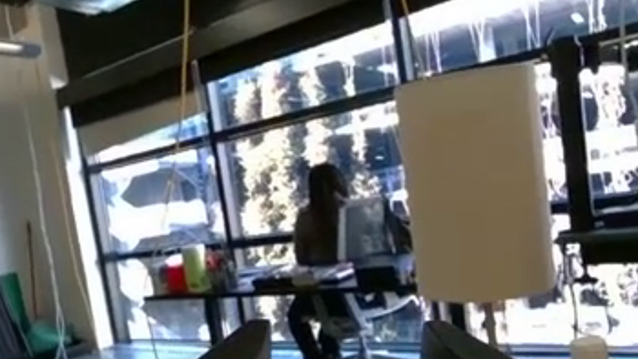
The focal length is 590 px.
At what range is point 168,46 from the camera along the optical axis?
438.0 cm

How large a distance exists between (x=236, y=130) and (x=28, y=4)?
1.95m

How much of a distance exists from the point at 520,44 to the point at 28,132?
3952 mm

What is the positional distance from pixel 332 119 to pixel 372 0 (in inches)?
29.69

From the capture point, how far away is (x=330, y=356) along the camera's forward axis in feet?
11.01

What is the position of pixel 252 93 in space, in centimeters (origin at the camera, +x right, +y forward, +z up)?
(-47.1, 420.0, 59.1)

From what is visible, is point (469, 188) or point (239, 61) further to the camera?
point (239, 61)

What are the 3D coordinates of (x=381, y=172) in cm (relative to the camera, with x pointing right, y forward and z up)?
(39.1, 378.0, 3.9)

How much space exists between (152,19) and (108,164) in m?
1.26

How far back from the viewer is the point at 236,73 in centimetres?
425.5

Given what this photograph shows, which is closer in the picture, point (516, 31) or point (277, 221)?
point (516, 31)

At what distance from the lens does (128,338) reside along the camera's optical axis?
4.87 meters

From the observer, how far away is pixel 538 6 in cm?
330.4

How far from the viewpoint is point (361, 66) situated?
3807 millimetres

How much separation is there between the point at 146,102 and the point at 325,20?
163.0cm

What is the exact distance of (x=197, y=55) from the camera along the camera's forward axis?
14.095 feet

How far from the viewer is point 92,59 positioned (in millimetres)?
4748

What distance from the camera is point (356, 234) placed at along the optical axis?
10.143ft

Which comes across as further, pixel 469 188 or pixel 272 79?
pixel 272 79

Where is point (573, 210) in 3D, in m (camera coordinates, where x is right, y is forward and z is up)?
(0.523, 1.241, -0.066)

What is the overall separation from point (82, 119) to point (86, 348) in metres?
1.97

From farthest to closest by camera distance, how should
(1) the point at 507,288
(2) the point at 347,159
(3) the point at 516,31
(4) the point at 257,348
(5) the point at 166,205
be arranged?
(5) the point at 166,205 > (2) the point at 347,159 > (3) the point at 516,31 > (1) the point at 507,288 > (4) the point at 257,348

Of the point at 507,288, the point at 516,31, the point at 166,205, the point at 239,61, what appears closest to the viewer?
the point at 507,288
